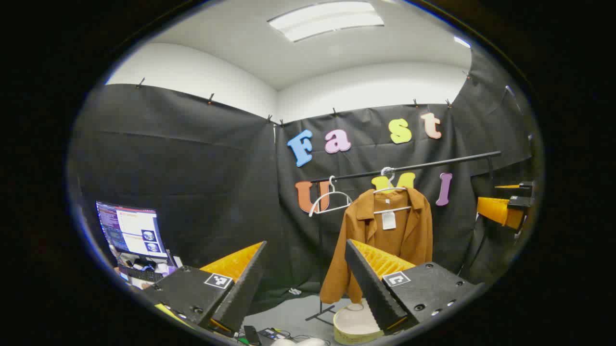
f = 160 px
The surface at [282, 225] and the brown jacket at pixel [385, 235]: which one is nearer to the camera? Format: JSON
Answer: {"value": "brown jacket at pixel [385, 235]"}
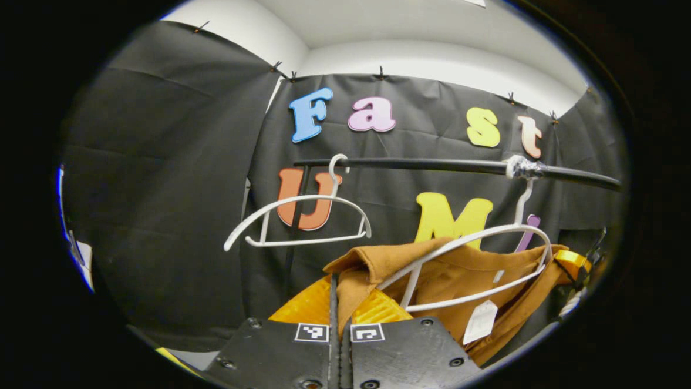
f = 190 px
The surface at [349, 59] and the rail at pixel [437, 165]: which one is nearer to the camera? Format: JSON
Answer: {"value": "rail at pixel [437, 165]"}
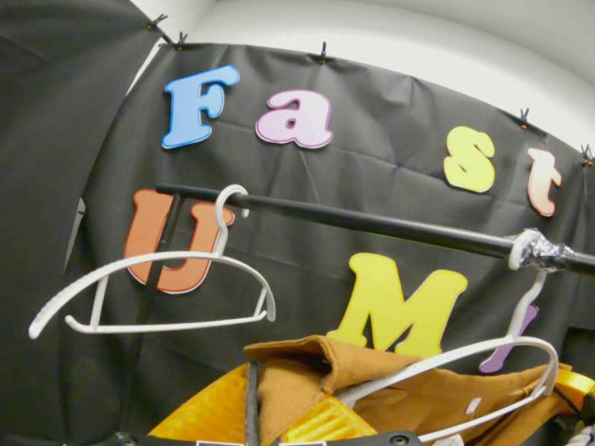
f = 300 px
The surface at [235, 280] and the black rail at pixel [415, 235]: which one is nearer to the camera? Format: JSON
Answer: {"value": "black rail at pixel [415, 235]"}
